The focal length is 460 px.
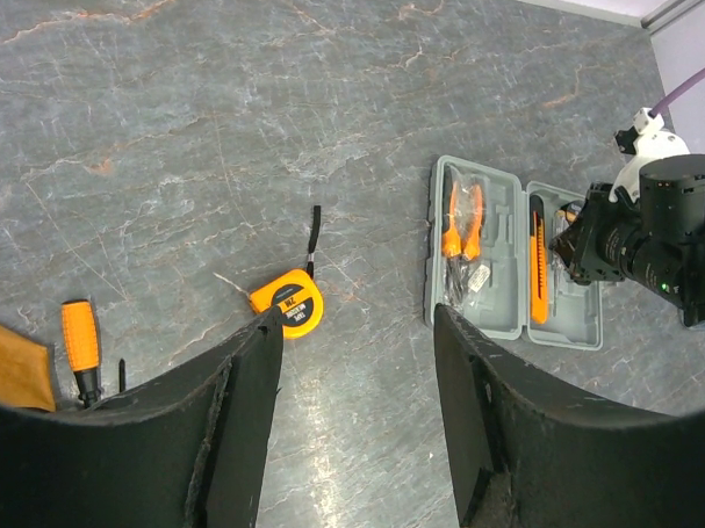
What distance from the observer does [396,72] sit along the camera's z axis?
21.46 inches

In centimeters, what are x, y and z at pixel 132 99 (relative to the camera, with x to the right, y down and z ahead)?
(-20.5, -15.4, 42.5)

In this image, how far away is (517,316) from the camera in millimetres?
519

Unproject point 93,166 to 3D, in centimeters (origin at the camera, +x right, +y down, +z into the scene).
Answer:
(-22.8, -8.6, 40.2)

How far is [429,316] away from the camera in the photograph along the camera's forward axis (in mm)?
482

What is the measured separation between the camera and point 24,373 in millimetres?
340

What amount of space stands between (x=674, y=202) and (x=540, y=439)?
1.184 feet

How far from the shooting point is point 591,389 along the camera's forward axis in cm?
57.0

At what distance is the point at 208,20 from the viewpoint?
0.467 metres

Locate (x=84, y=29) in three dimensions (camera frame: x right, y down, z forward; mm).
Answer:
(-248, -217, 420)

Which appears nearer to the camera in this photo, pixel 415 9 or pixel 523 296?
pixel 523 296

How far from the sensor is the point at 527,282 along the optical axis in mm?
531

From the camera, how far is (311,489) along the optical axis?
420 mm

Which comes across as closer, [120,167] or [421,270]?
[120,167]

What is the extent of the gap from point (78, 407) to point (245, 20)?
40.6 centimetres

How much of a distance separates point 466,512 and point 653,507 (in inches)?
2.75

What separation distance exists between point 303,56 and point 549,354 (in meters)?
0.456

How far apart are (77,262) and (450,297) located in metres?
0.355

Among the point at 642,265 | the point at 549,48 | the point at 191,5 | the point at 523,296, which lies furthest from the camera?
the point at 549,48

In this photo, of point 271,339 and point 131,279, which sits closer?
point 271,339

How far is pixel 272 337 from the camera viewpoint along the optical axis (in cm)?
13.2

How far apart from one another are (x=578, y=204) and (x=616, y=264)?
188 mm

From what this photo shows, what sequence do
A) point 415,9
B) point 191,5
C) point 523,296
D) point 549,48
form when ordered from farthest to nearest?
point 549,48
point 415,9
point 523,296
point 191,5
